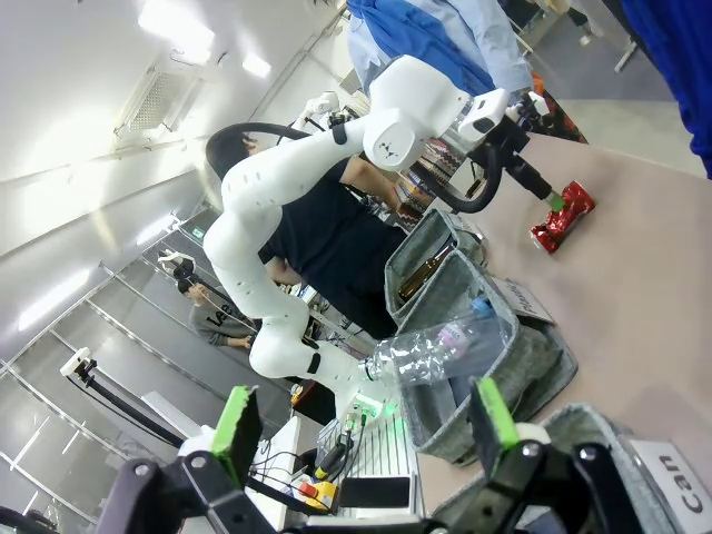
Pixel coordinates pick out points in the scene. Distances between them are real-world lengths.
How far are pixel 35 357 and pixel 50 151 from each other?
5.442 ft

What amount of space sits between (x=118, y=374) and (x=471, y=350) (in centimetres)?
329.5

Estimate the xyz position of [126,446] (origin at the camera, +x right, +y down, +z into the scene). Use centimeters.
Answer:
(-177.5, 131.3, 257.0)

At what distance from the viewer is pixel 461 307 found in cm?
70.8

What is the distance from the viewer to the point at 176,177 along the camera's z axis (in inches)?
172.23

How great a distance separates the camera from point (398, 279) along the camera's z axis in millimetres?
1070

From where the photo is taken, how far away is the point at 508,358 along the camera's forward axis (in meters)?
0.425

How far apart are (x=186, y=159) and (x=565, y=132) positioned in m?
4.086

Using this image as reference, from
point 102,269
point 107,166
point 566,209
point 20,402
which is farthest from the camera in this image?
point 102,269

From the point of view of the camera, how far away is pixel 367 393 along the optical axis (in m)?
1.074

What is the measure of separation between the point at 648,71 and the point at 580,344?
2.435m

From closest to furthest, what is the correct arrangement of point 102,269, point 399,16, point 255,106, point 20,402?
point 399,16 → point 20,402 → point 102,269 → point 255,106

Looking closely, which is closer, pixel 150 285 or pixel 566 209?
pixel 566 209

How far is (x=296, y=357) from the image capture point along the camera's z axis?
1045 millimetres

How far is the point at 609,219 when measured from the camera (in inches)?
20.79

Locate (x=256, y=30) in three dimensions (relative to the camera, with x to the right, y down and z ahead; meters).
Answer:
(-0.992, -2.444, 3.412)

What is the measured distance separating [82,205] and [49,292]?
835mm

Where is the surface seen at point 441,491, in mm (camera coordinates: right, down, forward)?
(120, 305, 509)

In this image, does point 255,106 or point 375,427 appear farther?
point 255,106

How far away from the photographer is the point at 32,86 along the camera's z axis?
1.524 m

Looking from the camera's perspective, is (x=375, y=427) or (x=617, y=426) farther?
(x=375, y=427)

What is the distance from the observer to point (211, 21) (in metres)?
2.701

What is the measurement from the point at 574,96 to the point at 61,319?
460.3 cm
